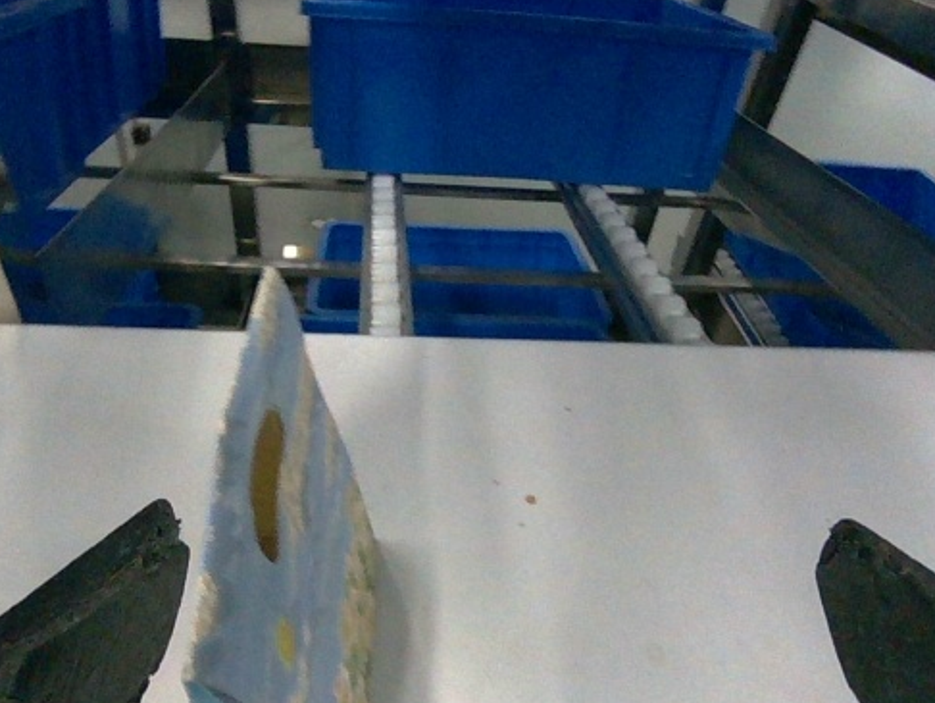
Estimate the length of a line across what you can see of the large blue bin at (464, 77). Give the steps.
Physical size ≈ 43.0 cm
Edges: (312, 69), (737, 94)
Size in the image = √((737 - 312)² + (94 - 69)²) = 426 px
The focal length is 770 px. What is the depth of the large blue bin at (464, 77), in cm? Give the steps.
Distance = focal length × physical size / size in the image = 770 × 43.0 / 426 = 77.7 cm
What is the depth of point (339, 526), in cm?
26.6
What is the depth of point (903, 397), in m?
0.44
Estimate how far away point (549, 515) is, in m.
0.36
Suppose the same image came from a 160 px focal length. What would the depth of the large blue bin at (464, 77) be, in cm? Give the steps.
Distance = focal length × physical size / size in the image = 160 × 43.0 / 426 = 16.2 cm
